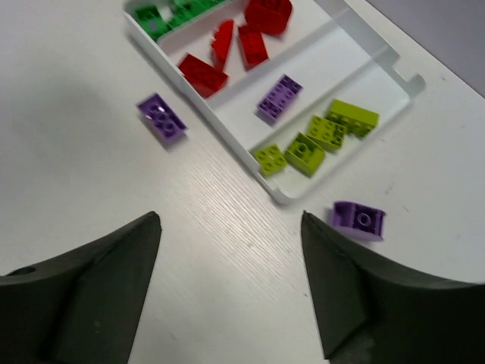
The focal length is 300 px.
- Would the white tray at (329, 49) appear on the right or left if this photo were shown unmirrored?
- right
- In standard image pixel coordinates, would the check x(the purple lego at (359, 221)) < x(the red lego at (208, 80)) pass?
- no
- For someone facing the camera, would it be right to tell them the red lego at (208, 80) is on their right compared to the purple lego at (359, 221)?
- yes
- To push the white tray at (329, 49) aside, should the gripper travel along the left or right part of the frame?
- right
